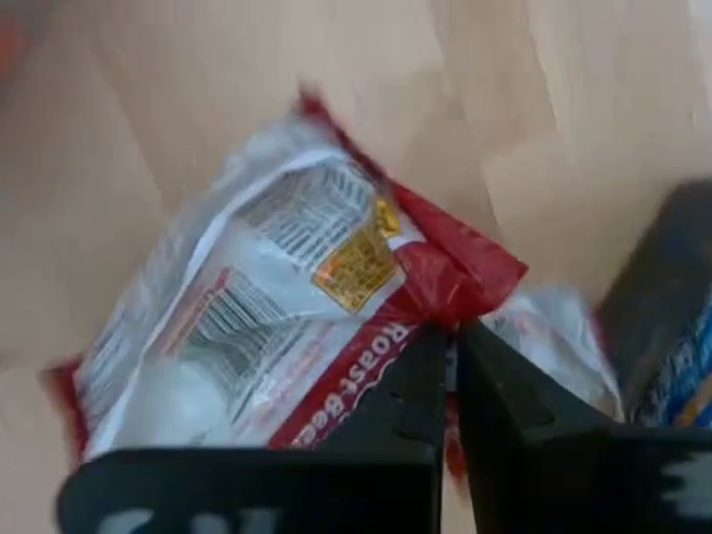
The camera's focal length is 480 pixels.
Prompt: What is the depth separation between the red-and-white Maruchan packet at (281, 297) and the dark grey tub at (681, 297), the farther of the two? I need it in millimetres. Leave out the unit.
Response: 99

Prompt: What's the distance from my viewpoint to the spot at pixel (217, 40)? I need it in millimetres. Leave out the unit.
Response: 203

Prompt: Tell me the distance from the viewpoint to the spot at pixel (524, 77). I need it in millimetres. Leave out the unit.
Response: 225

Prompt: Please determine whether the spot at pixel (684, 224) is closer to the camera than the spot at pixel (433, 371). Reply YES or NO.
Response: NO

Prompt: Quick one: depth of the spot at pixel (333, 77)? I need it in millimetres. Leave out the unit.
Response: 212

Prompt: The spot at pixel (189, 58) — depth? I need it in millimetres. Leave out the unit.
Response: 202

